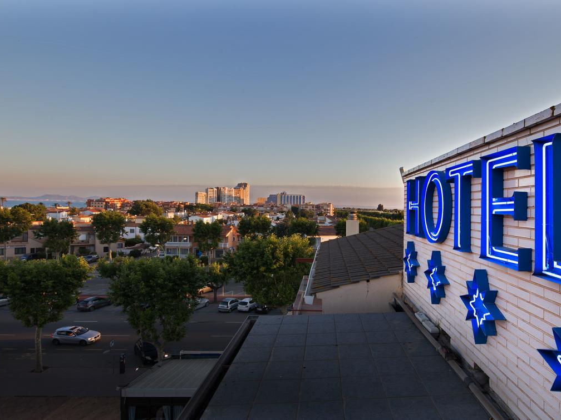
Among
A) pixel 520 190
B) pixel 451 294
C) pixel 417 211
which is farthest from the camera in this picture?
pixel 417 211

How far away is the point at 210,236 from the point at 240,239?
19.1 meters

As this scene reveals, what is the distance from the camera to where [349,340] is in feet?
27.4

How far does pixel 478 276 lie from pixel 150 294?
17.3 meters

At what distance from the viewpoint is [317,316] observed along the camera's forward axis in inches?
407

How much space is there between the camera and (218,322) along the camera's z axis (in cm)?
2747

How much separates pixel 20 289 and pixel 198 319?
13.2m

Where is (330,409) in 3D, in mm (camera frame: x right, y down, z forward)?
(769, 3092, 5439)

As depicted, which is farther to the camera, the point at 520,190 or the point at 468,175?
the point at 468,175

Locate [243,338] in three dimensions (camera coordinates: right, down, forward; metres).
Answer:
(-0.95, 3.27, 8.80)

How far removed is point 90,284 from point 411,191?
44.8 metres

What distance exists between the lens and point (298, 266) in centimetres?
2619

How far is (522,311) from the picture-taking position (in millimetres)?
4733

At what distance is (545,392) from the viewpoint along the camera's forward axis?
4.25 metres

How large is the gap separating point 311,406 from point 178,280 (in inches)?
605

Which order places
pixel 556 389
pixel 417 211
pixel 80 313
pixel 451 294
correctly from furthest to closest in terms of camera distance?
1. pixel 80 313
2. pixel 417 211
3. pixel 451 294
4. pixel 556 389

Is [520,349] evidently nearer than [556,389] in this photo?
No

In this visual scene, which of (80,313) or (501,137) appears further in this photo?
(80,313)

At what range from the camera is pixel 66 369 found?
1899 centimetres

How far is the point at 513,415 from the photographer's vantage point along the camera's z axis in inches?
195

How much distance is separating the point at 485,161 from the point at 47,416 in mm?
18607

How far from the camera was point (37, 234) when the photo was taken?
174ft

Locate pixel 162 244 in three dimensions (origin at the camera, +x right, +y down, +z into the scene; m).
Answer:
(-19.89, 5.79, 57.59)
